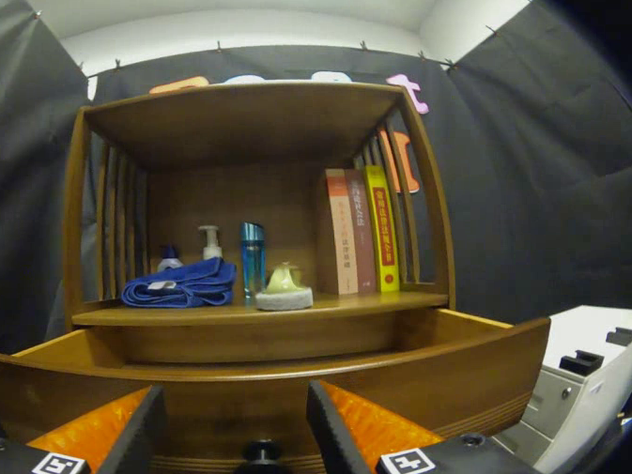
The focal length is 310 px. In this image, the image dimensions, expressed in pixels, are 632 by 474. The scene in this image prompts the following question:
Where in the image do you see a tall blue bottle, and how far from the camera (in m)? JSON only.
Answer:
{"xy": [252, 259], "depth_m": 0.717}

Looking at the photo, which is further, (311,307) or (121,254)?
(121,254)

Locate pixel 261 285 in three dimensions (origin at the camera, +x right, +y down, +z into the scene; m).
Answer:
(-0.128, 0.133, 0.714)

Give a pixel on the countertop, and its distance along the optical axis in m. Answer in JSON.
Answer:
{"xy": [362, 304], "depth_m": 0.434}

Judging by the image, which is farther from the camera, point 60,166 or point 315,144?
point 60,166

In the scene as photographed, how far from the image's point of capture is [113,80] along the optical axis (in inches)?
48.83

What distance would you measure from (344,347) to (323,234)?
0.307 meters

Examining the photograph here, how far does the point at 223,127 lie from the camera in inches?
23.24

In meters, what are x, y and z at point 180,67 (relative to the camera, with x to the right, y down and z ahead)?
(-0.638, -1.092, 1.310)

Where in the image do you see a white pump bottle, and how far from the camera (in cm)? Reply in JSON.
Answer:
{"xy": [210, 243], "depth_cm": 72.7}

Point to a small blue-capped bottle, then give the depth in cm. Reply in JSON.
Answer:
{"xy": [169, 257], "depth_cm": 69.5}

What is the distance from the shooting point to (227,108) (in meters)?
0.519

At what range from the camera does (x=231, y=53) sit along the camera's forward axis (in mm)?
1370

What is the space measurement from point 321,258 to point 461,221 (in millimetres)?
880

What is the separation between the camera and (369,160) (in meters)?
0.746

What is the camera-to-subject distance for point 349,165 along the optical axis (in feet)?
2.813

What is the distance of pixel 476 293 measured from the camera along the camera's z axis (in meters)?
1.251

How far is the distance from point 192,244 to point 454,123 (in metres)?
1.491

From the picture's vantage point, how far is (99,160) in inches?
43.95

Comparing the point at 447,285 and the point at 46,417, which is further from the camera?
the point at 447,285

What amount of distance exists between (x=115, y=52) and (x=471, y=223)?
2337 mm
